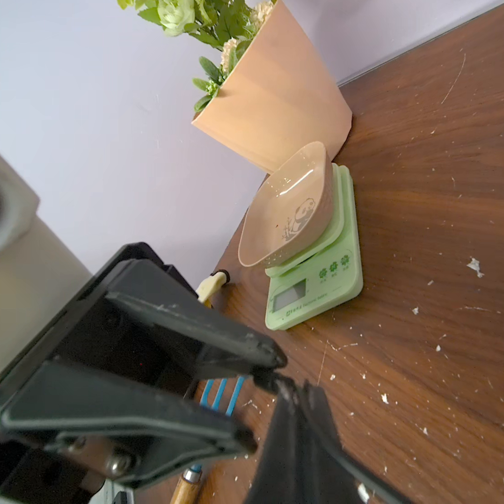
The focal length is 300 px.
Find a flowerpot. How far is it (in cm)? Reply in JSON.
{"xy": [278, 105], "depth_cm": 39.3}
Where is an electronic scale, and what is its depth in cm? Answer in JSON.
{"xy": [318, 280], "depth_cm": 31.7}
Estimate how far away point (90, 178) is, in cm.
56.2
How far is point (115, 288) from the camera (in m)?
0.130
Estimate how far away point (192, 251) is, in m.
0.656
